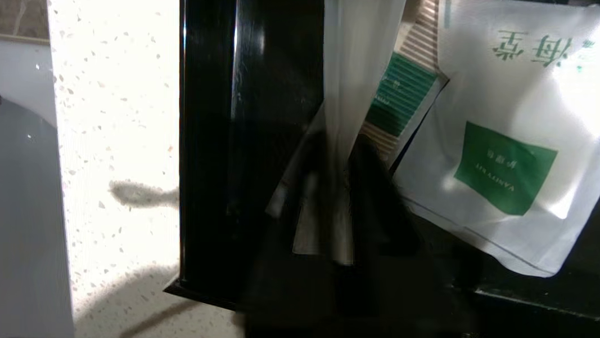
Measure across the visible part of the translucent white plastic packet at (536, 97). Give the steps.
Physical size ~ 8.8 cm
Edges: (495, 256), (560, 5)
Size in the image = sqrt((560 - 495)**2 + (256 - 5)**2) = 259 px
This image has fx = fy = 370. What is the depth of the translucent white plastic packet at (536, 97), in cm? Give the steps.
Distance from the camera = focal length * physical size / size in the image = 370 * 8.8 / 259 = 12.6 cm
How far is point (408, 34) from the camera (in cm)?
13.8
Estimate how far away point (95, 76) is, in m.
0.191
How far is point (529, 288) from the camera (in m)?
0.162
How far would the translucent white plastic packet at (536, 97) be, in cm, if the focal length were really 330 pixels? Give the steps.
Distance from the camera = focal length * physical size / size in the image = 330 * 8.8 / 259 = 11.2 cm
